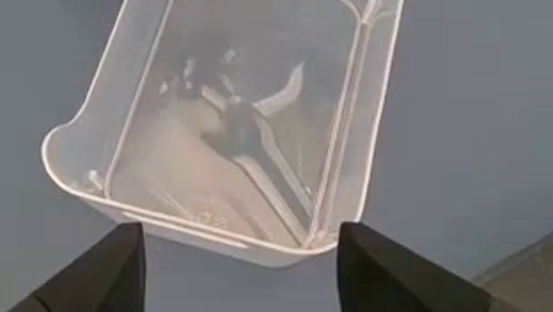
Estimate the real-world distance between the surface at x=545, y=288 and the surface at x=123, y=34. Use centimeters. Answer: Approx. 25.9 cm.
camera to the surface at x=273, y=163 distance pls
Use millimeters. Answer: Approx. 327 mm.
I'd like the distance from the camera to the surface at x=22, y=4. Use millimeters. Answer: Approx. 350 mm.
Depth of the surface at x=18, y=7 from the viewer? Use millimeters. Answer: Approx. 349 mm.
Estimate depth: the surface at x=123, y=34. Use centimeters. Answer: Approx. 30.9 cm.
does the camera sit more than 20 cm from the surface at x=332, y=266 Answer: Yep.
